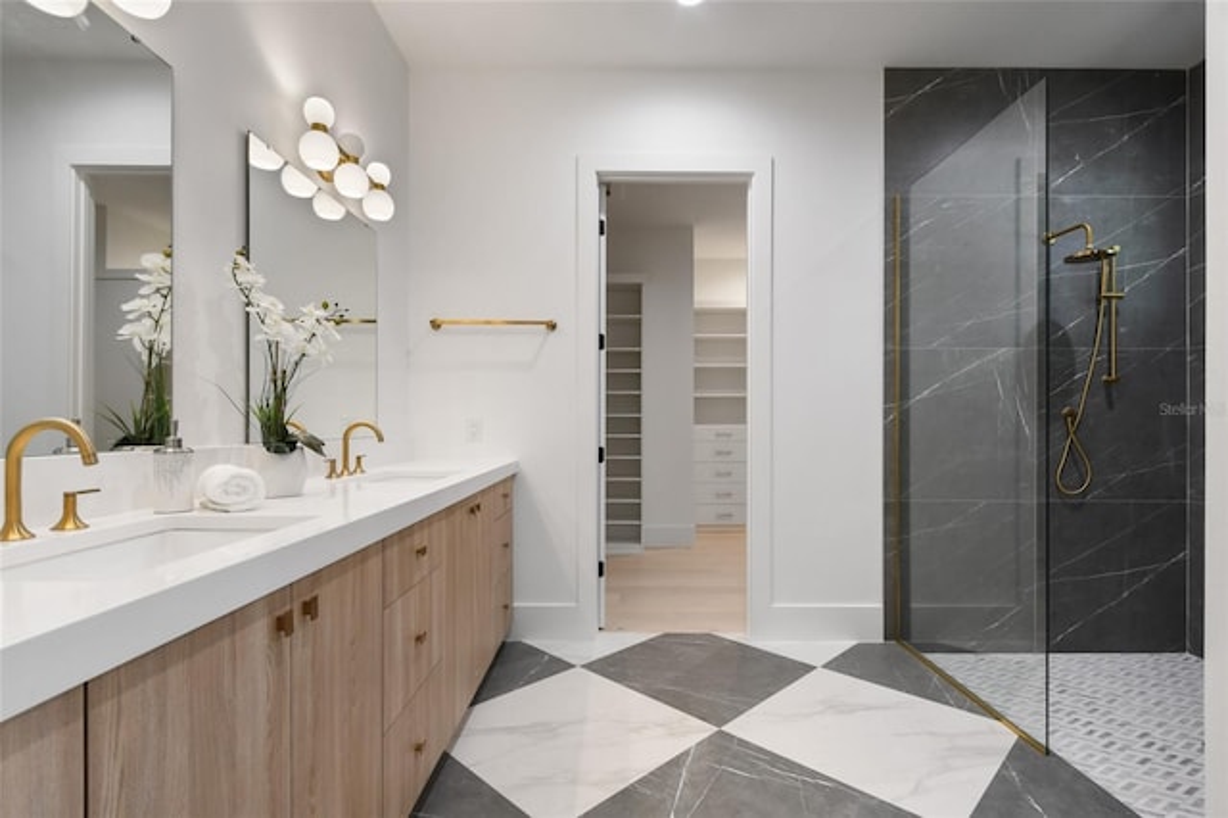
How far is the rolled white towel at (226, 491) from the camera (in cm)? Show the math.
Endpoints: (196, 488), (265, 488)
Real size: about 15.0 cm
Apparent size = 265 - 196 = 69 px
Focal length: about 610 px
Distance from the camera = focal length * real size / apparent size = 610 * 15.0 / 69 = 132.6 cm
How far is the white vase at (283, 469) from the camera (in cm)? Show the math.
Endpoints: (253, 465), (307, 465)
Real size: about 14.3 cm
Apparent size = 307 - 253 = 54 px
Distance from the camera = focal length * real size / apparent size = 610 * 14.3 / 54 = 161.5 cm
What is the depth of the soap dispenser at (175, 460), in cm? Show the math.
Endpoints: (173, 420), (172, 513)
Real size: about 20.0 cm
Apparent size = sqrt((173 - 172)^2 + (513 - 420)^2) = 93 px
Distance from the camera = focal length * real size / apparent size = 610 * 20.0 / 93 = 131.2 cm
